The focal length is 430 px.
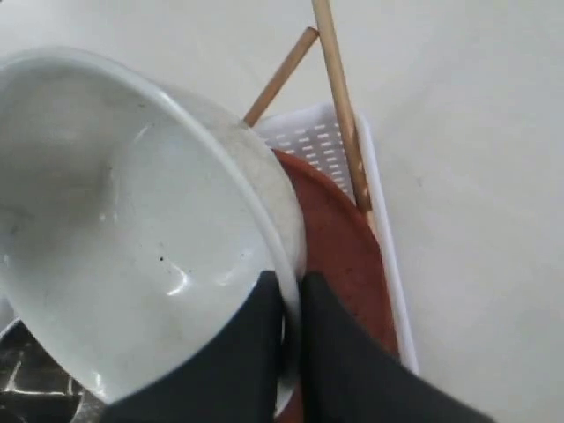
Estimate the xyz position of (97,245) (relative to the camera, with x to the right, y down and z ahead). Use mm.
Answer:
(-74, 21, 176)

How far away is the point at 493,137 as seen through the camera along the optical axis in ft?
0.838

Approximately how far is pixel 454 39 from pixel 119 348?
0.270m

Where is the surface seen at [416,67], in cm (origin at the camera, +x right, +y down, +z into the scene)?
(9.0, -8.4, 29.1)

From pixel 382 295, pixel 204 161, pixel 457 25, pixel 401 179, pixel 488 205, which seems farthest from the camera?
pixel 457 25

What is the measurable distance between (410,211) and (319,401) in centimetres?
20.5

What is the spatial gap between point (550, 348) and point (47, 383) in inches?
9.39

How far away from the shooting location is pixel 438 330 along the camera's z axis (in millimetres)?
228

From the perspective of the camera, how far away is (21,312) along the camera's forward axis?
161mm

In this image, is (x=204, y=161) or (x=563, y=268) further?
(x=563, y=268)

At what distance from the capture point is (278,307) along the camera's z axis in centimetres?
9.6

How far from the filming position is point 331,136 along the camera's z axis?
0.737ft

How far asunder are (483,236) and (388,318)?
86 mm

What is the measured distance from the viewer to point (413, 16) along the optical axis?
0.310 metres

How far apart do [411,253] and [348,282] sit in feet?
0.209

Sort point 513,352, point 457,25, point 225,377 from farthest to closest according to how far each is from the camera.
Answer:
point 457,25 → point 513,352 → point 225,377

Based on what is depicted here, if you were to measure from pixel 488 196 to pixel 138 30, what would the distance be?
0.335 m

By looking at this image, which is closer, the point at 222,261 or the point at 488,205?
the point at 222,261

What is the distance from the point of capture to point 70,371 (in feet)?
0.524

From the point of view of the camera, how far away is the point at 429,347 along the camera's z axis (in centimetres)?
22.7

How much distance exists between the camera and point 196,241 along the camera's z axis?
172 millimetres

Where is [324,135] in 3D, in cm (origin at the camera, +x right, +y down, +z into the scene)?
(2.3, -3.1, 22.4)

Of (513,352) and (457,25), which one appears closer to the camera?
(513,352)
